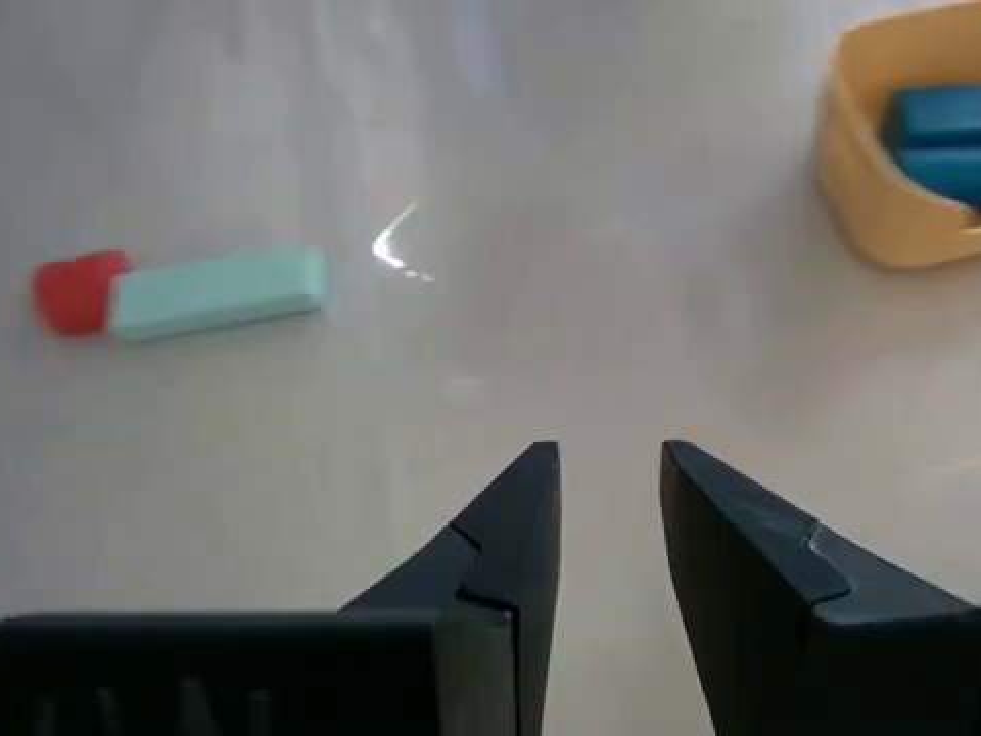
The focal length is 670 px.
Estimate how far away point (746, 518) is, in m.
0.08
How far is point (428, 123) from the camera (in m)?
0.35
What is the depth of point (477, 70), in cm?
36.9
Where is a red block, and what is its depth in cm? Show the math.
Location: (70, 291)
Opposite edges: (78, 255), (86, 334)
Apparent size = √((86 − 78)² + (334 − 255)²) = 79 px
Physical size ≈ 3.7 cm
Depth = focal length × physical size / apparent size = 670 × 3.7 / 79 = 31.4 cm
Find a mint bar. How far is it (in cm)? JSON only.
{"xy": [219, 291], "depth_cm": 29.3}
